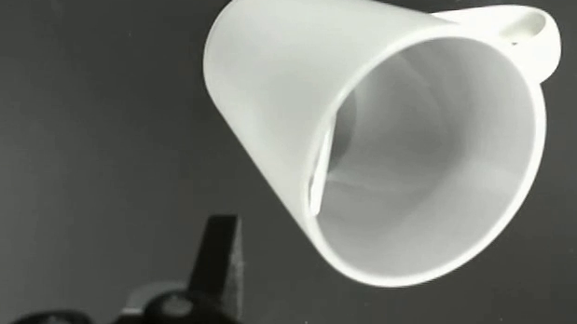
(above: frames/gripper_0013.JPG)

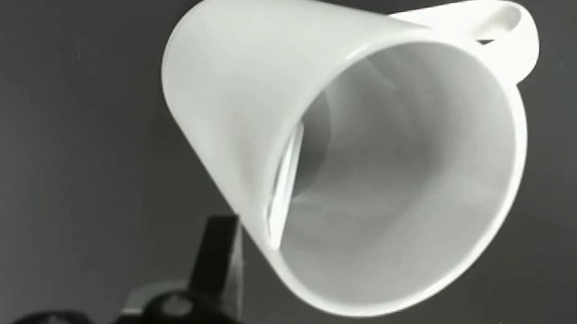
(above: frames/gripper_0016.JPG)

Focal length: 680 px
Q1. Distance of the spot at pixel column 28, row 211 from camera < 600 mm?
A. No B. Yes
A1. B.

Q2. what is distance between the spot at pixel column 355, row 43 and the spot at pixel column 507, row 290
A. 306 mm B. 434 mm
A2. A.

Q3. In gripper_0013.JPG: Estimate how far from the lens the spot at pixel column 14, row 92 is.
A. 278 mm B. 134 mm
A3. A.

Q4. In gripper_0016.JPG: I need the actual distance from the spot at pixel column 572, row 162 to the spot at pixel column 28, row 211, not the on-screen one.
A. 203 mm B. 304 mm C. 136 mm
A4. B.

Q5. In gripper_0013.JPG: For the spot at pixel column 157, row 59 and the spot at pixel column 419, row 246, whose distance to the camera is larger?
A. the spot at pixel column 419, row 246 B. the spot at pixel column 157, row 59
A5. B.

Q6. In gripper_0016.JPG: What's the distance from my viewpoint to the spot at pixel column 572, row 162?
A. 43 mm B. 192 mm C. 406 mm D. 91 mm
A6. C.

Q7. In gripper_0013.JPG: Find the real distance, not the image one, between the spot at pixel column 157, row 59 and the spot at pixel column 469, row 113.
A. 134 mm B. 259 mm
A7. A.

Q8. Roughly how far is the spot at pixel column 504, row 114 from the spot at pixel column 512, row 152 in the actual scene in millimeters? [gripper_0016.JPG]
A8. 12 mm

